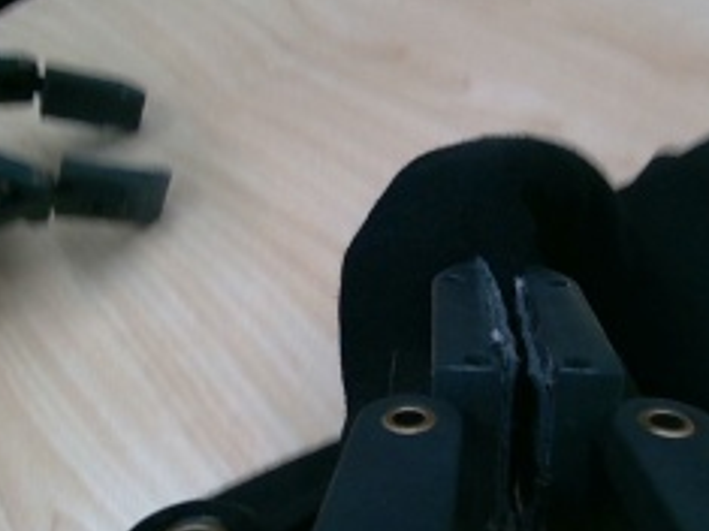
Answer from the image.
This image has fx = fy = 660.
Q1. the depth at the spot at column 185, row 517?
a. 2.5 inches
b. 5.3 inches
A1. a.

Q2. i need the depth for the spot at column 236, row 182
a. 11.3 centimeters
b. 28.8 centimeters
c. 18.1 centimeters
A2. b.

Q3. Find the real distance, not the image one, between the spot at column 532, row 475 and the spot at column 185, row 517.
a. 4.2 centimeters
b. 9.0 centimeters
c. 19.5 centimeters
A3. a.

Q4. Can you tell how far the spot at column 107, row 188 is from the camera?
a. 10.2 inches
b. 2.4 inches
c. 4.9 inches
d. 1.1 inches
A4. a.

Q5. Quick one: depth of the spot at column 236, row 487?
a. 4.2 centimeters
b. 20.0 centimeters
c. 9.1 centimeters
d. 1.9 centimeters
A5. b.

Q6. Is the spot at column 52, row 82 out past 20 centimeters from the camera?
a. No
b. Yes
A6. b.

